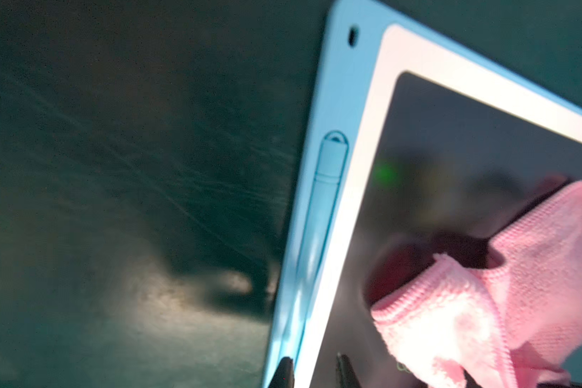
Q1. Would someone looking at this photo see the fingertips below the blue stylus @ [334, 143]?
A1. Yep.

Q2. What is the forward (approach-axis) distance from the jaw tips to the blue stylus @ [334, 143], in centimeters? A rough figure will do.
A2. 2

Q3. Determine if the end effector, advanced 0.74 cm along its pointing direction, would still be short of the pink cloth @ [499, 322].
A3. Yep.

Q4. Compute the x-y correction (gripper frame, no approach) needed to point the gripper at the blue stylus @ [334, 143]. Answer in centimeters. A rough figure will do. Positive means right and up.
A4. 1, 7

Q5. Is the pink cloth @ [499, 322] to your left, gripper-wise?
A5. Nope.

